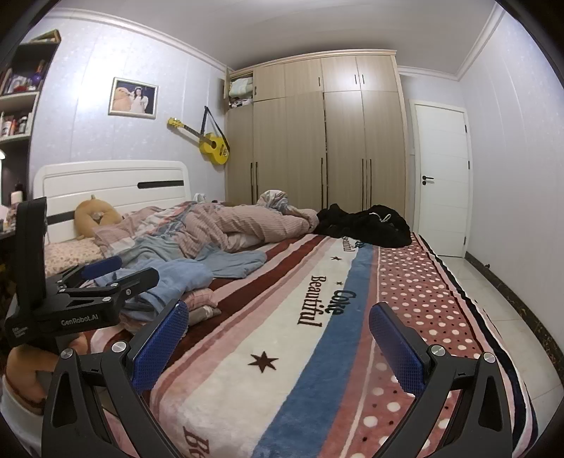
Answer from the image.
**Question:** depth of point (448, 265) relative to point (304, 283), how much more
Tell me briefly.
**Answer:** Looks like 4.4 ft.

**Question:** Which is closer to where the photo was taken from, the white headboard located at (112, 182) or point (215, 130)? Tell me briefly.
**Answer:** Should be the white headboard located at (112, 182).

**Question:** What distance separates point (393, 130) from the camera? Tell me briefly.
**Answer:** Somewhere near 5.8 ft.

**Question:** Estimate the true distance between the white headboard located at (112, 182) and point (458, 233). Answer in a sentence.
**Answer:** They're about 12.4 ft apart.

